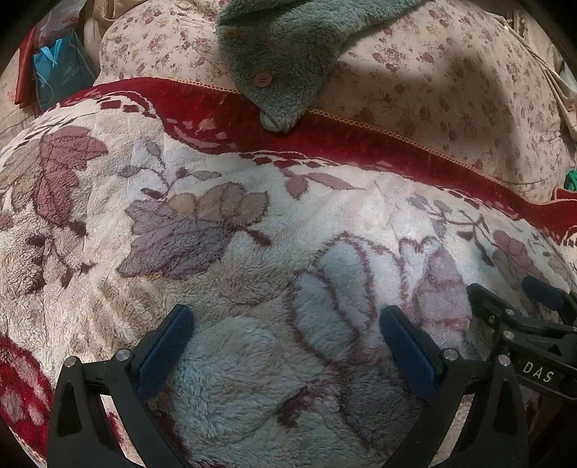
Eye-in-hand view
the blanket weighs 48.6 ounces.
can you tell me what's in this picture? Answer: a black two-jaw gripper is over a fuzzy cream blanket with leaves, flowers and a dark red border, with a grey-green fluffy cloth and floral fabric behind it.
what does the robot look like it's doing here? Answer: maybe getting ready to grab or straighten the blanket
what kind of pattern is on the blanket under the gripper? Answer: it has leaves and flowers in muted purple, brown and dark red.
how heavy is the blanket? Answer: 48.6 ounces
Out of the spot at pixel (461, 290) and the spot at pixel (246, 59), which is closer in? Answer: The spot at pixel (461, 290) is closer.
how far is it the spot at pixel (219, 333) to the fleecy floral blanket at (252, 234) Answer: About 7.0 cm.
